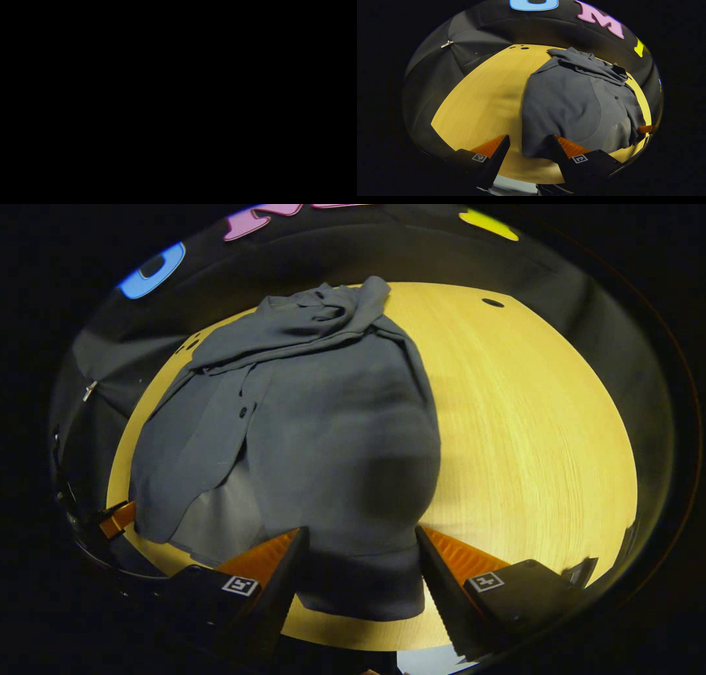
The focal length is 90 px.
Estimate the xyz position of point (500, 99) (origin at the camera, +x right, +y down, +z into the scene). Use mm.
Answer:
(-71, -3, 197)

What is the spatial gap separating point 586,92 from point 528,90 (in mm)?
158

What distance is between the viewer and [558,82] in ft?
0.766

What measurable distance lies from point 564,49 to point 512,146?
2.163 feet

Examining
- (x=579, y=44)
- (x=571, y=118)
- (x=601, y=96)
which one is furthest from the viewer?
(x=579, y=44)

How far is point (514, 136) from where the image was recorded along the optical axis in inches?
5.58

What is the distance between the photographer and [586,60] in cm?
27.7

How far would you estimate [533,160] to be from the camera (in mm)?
112

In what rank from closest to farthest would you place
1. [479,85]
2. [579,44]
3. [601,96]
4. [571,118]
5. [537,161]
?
[537,161], [571,118], [601,96], [479,85], [579,44]

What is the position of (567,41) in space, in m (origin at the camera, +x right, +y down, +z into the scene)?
(0.238, -0.440, 0.411)

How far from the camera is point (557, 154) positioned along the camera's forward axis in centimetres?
9.2

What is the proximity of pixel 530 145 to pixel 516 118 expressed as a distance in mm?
64

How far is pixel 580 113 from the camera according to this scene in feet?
0.533

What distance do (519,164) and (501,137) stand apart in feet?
0.208

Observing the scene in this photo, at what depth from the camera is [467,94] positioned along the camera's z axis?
0.208 metres

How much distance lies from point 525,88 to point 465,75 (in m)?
0.599

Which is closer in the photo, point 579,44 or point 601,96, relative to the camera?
point 601,96

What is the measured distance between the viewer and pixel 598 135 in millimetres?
126

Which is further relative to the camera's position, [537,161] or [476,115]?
[476,115]

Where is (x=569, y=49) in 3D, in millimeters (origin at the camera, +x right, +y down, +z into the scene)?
(237, -354, 411)

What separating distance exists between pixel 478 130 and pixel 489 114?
0.046 meters

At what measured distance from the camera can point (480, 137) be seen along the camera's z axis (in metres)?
0.135

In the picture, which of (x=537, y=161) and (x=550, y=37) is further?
(x=550, y=37)
